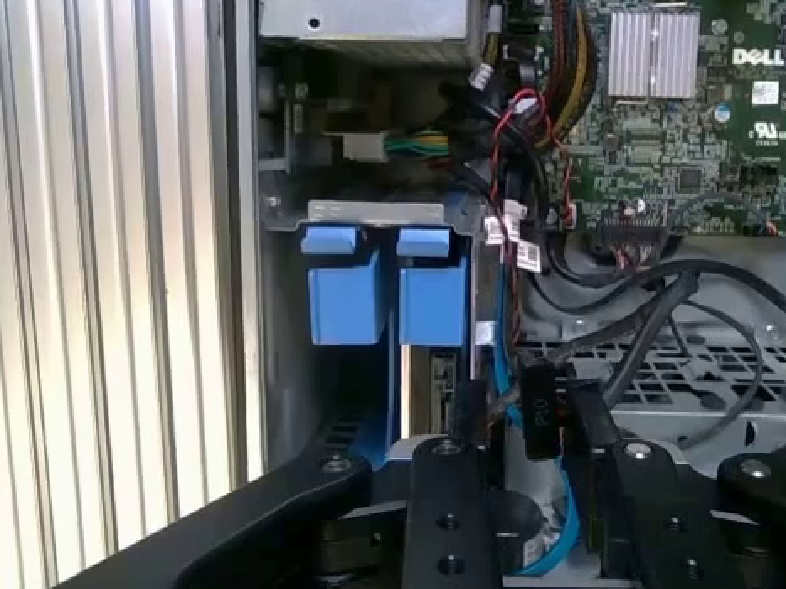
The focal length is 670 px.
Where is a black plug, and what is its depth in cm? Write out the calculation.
Pixel: (539, 404)
Opposite edges: (538, 362), (544, 460)
Apparent size = √((544 - 538)² + (460 - 362)²) = 98 px
Actual size ≈ 2.2 cm
Depth = focal length × actual size / apparent size = 670 × 2.2 / 98 = 15.0 cm
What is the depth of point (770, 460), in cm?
11.5
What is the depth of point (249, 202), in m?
0.201
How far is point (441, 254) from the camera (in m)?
0.211
